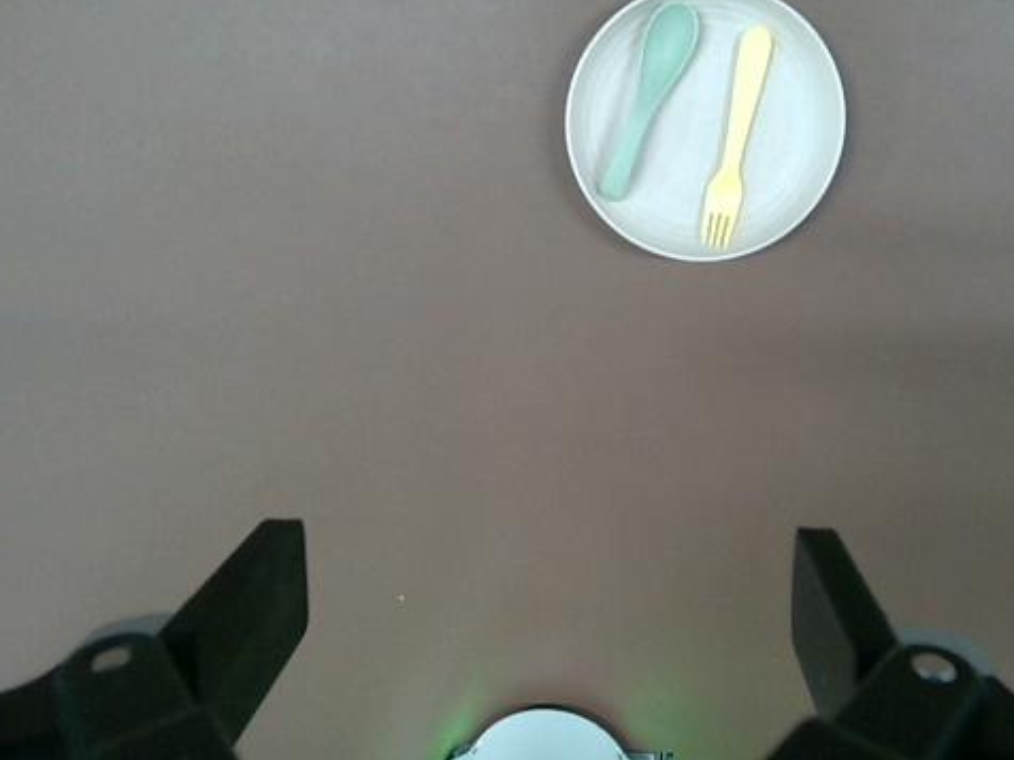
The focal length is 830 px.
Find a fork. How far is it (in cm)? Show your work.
Location: (755, 45)
Endpoints: (714, 246), (757, 27)
Size in the image = sqrt((757 - 714)**2 + (246 - 27)**2) = 223 px
Real size ~ 16.2 cm
Depth = focal length * real size / size in the image = 830 * 16.2 / 223 = 60.3 cm
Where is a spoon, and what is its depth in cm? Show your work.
Location: (674, 28)
Endpoints: (616, 199), (682, 3)
Size in the image = sqrt((682 - 616)**2 + (199 - 3)**2) = 207 px
Real size ~ 14.7 cm
Depth = focal length * real size / size in the image = 830 * 14.7 / 207 = 58.9 cm
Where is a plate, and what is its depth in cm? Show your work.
Location: (793, 152)
Endpoints: (565, 121), (844, 121)
Size in the image = 844 - 565 = 279 px
Real size ~ 20.2 cm
Depth = focal length * real size / size in the image = 830 * 20.2 / 279 = 60.1 cm
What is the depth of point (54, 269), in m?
0.651
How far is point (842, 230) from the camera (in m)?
0.623
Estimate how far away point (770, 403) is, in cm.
64.9
